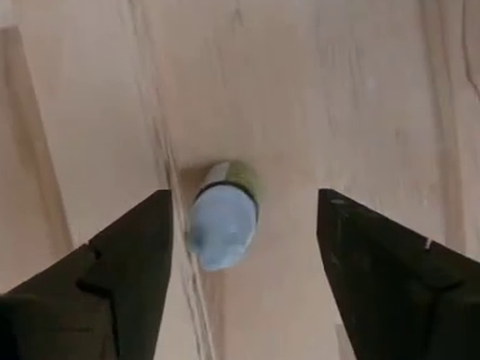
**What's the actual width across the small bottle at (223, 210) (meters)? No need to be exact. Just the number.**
0.02

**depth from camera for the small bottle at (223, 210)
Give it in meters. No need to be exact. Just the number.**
0.11

